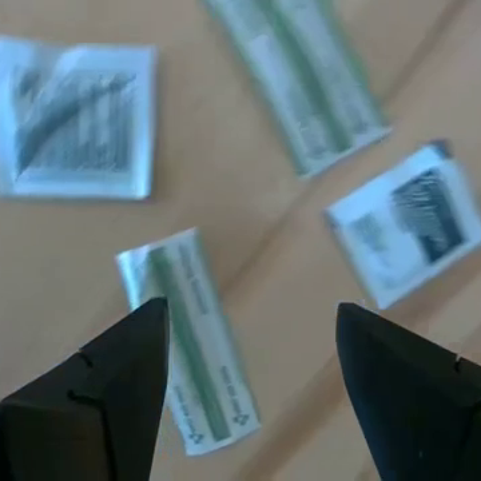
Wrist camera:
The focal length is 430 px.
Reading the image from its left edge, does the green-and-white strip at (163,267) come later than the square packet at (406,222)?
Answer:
no
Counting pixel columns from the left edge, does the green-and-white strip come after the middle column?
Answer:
no
